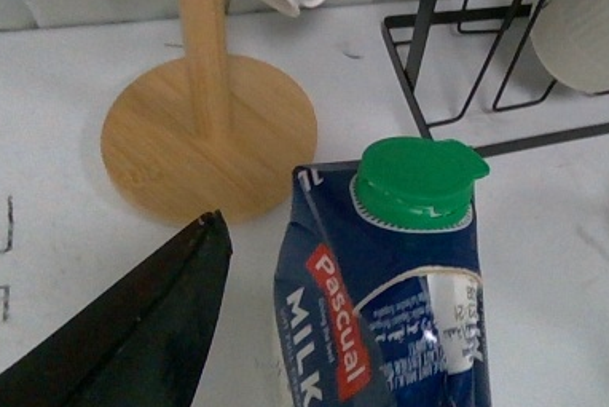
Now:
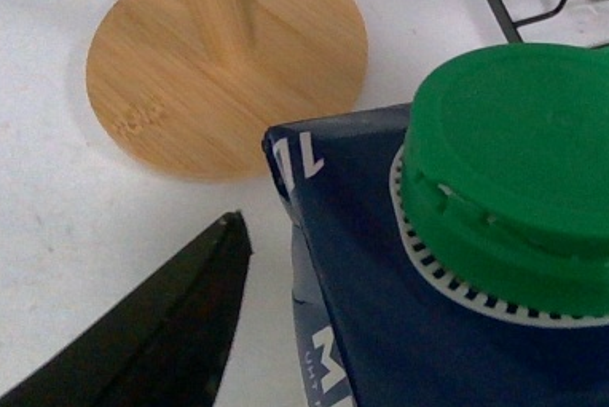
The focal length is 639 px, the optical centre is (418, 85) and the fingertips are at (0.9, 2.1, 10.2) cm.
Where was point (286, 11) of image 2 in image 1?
[257, 104]
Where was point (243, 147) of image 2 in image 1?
[218, 201]
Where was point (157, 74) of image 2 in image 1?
[156, 143]
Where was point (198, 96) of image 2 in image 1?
[187, 162]
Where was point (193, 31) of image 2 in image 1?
[187, 113]
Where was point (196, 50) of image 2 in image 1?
[187, 127]
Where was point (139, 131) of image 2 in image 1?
[141, 185]
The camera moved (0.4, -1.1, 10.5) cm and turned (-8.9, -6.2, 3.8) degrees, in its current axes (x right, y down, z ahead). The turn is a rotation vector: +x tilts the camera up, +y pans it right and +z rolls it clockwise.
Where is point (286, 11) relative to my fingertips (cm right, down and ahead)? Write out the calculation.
In image 1: (257, 104)
Lens distortion: small
Without the rotation = (257, 104) rotated by (8.9, 6.2, -3.8) degrees = (326, 13)
Parallax in x = 326 − 286 = 40 px
Pixels from centre = 326 − 418 = -92 px
Depth = (focal length × move right − pixels from centre × move ahead) ÷ parallax = (639 × 0.4 − (-92) × 10.5) ÷ 40 = (255.6 − (-966)) ÷ 40 = 1221.6 ÷ 40 = 30.5 cm
Right of the camera = (x − centre x) × depth ÷ focal length = (286 − 418) × 30.5 ÷ 639 = -6.3 cm
Down from the camera = (y − centre y) × depth ÷ focal length = (11 − 85) × 30.5 ÷ 639 = -3.5 cm
From the fingertips = (right, down, depth) − fingertips = (-6.3, -3.5, 30.5) − (0.9, 2.1, 10.2) = (-7.2, -5.6, 20.3) cm
Would closing now pinch that exact spot? no
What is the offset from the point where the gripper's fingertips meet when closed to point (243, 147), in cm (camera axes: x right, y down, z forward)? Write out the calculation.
In image 1: (218, 201)
Lens distortion: small
Without the rotation = (218, 201) rotated by (8.9, 6.2, -3.8) degrees = (299, 109)
Parallax in x = 299 − 243 = 56 px
Pixels from centre = 299 − 418 = -119 px
Depth = (focal length × move right − pixels from centre × move ahead) ÷ parallax = (639 × 0.4 − (-119) × 10.5) ÷ 56 = (255.6 − (-1249.5)) ÷ 56 = 1505.1 ÷ 56 = 26.9 cm
Right of the camera = (x − centre x) × depth ÷ focal length = (243 − 418) × 26.9 ÷ 639 = -7.4 cm
Down from the camera = (y − centre y) × depth ÷ focal length = (147 − 85) × 26.9 ÷ 639 = 2.6 cm
From the fingertips = (right, down, depth) − fingertips = (-7.4, 2.6, 26.9) − (0.9, 2.1, 10.2) = (-8.3, 0.5, 16.7) cm
Would closing now pinch that exact spot? no
